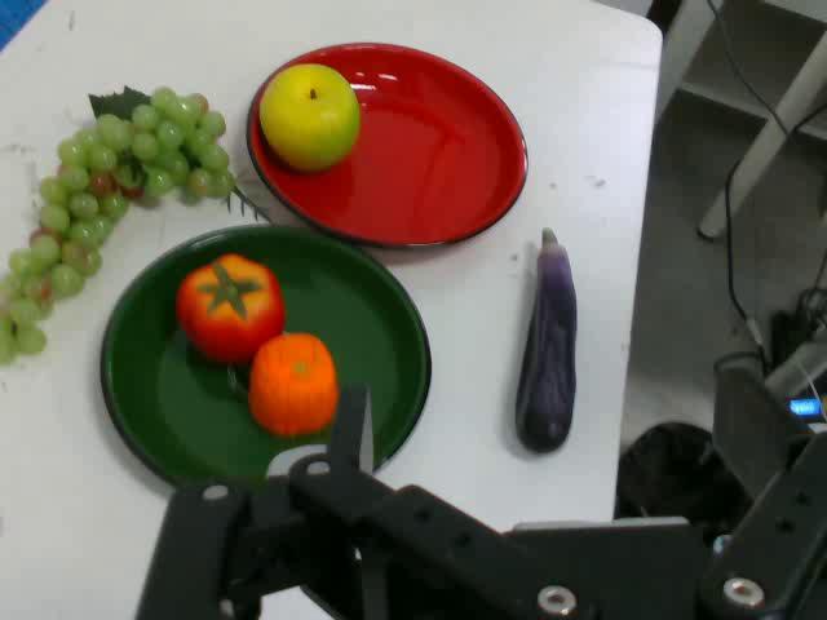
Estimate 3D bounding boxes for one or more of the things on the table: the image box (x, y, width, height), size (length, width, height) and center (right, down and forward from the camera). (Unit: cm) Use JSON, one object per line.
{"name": "purple eggplant", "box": [516, 229, 62, 223], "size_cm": [18.3, 3.8, 3.9], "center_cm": [10.2, 2.4, 59.5]}

